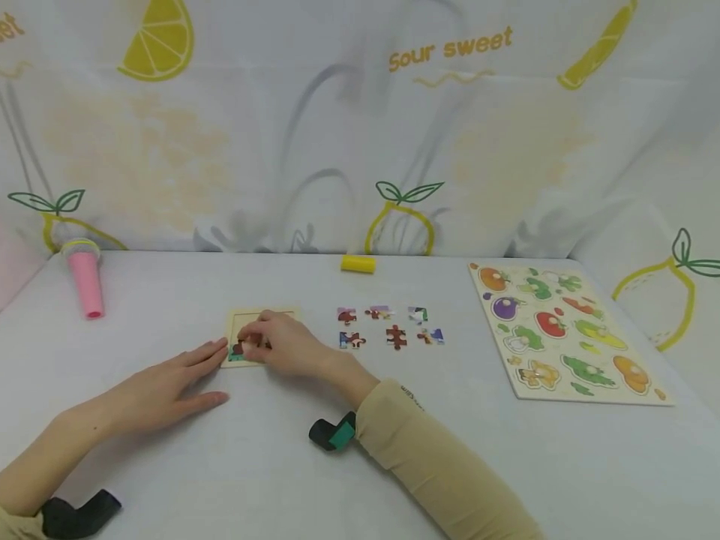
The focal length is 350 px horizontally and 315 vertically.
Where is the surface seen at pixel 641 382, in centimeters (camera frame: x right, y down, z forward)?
(38.3, 17.0, 48.9)

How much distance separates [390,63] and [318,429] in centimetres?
50.3

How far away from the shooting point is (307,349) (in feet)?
1.356

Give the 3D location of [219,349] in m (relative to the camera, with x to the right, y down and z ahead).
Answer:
(-0.186, 0.117, 0.465)

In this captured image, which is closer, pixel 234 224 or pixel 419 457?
pixel 419 457

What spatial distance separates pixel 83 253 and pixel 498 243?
710 mm

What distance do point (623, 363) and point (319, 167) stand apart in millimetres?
546

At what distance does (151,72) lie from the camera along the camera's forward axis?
428 mm

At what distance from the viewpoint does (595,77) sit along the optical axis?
0.484 m

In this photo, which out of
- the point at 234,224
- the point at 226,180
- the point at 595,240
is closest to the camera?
the point at 226,180

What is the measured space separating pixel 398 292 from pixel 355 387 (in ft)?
0.799

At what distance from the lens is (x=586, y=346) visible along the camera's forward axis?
53.3 centimetres

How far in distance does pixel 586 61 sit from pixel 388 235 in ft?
1.259

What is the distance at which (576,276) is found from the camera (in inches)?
25.57

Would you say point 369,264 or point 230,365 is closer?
point 230,365

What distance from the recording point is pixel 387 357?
50.0cm

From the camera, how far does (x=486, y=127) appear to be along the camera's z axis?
0.520m

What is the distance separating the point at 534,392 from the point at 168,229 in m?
0.614

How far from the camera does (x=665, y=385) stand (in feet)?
1.605

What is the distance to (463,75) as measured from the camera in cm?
46.8

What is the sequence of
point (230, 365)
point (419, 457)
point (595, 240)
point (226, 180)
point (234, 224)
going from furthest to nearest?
point (595, 240) > point (234, 224) > point (226, 180) > point (230, 365) > point (419, 457)

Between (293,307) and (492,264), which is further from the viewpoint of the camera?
(492,264)

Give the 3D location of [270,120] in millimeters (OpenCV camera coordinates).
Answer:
(-125, -230, 487)
